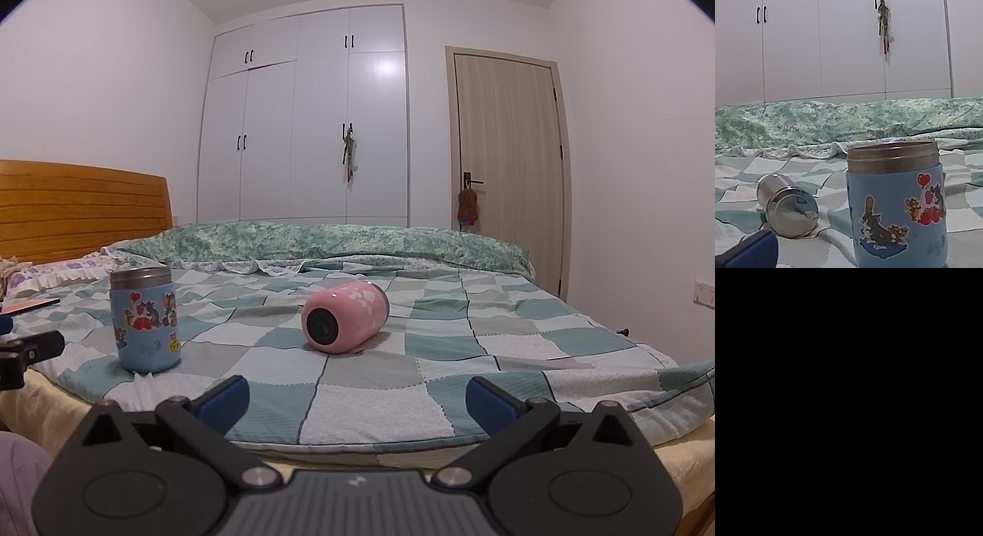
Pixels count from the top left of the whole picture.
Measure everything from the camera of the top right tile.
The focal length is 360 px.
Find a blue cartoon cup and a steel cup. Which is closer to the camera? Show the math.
Blue cartoon cup: at (896, 213), depth: about 27.0 cm
Steel cup: at (788, 211), depth: about 40.9 cm
Comparison: 27.0 < 40.9
Closer: blue cartoon cup
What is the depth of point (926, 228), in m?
0.28
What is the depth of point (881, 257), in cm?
27.6
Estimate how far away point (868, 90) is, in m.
2.37
